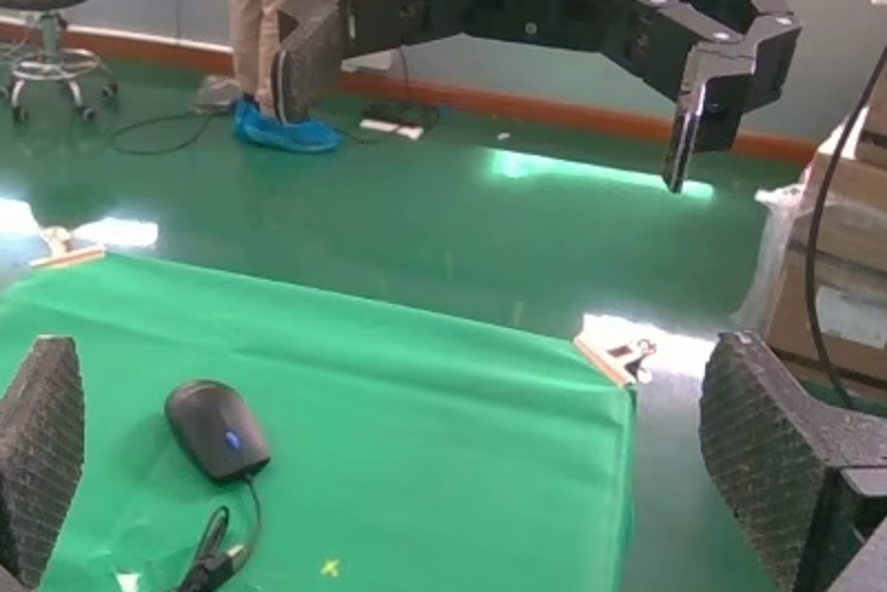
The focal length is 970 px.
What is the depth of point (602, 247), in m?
2.57
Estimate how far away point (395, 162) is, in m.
2.94
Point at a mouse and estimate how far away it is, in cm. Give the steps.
Location: (216, 429)
Endpoints: (184, 452), (249, 409)
Apparent size = √((249 - 184)² + (452 - 409)²) = 78 px
Actual size ≈ 5.7 cm
Distance from the camera = focal length · actual size / apparent size = 970 · 5.7 / 78 = 70.9 cm
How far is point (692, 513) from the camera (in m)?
1.80
